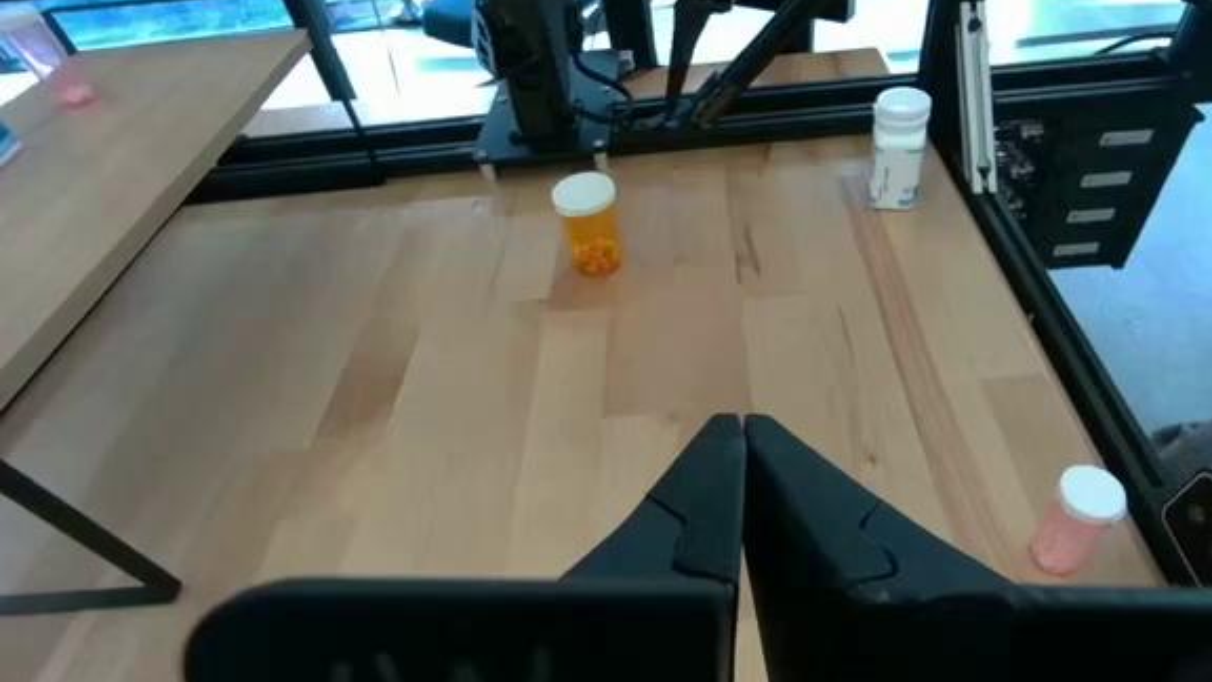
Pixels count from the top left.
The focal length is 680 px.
Q1. With the gripper fingers opening to 0.049 m, is the white cap near column 1091, row 493 narrow enough to fit between them?
A1. yes

Q2. Would you say the white bottle near column 905, row 104 is farther from the viewer than the white cap near column 1091, row 493, or closer to the viewer?
A2. farther

Q3. Which way along the image's horizontal axis does the white cap near column 1091, row 493 need to go to meet the white bottle near column 905, row 104? Reply with left or right.
A3. left

